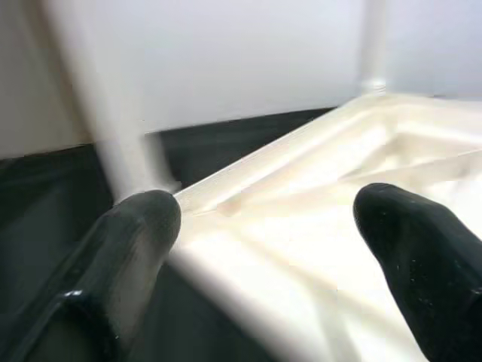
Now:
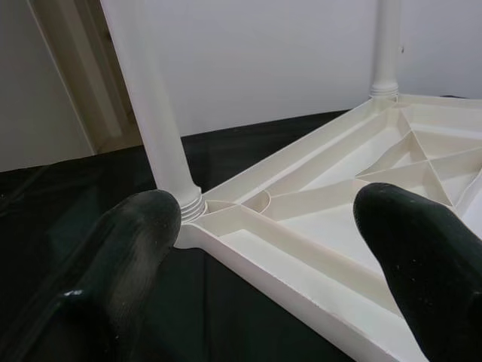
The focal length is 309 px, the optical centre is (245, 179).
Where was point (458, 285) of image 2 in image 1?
on the gripper
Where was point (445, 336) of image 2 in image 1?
on the gripper
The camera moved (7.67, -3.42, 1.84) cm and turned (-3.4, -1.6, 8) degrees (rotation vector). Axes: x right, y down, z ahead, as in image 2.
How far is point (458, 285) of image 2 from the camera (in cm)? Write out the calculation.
Same point in image 1: it moves with the camera, so can't triangulate
Depth by eye ≈ 5.9 cm
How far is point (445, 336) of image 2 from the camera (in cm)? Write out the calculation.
Same point in image 1: it moves with the camera, so can't triangulate
Depth by eye ≈ 6.3 cm
